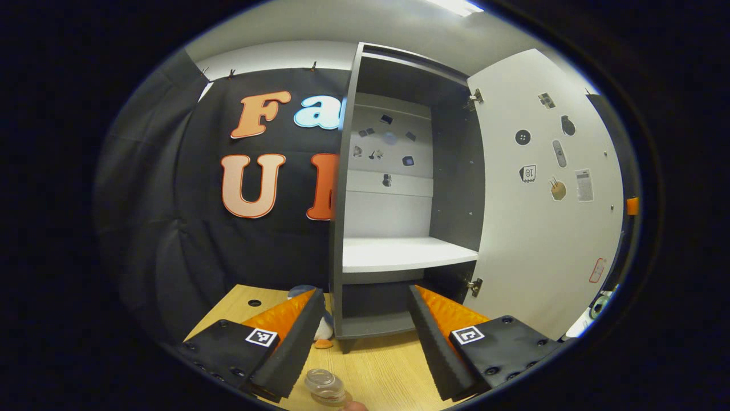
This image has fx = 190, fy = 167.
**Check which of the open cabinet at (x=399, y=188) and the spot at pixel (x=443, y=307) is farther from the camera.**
open cabinet at (x=399, y=188)

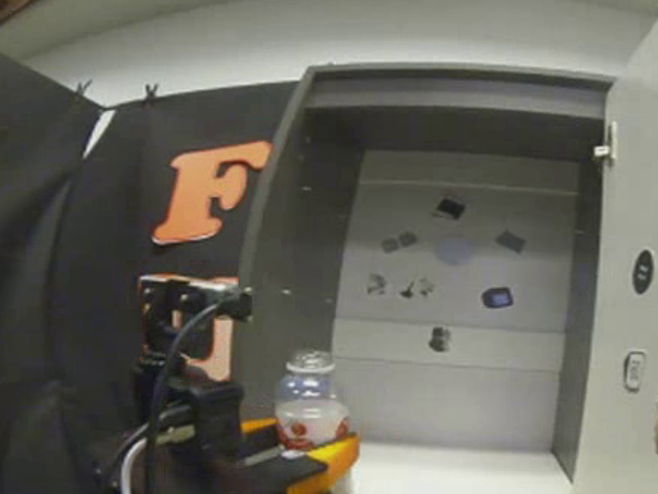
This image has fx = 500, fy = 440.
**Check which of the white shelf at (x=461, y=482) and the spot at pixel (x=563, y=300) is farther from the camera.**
spot at pixel (x=563, y=300)

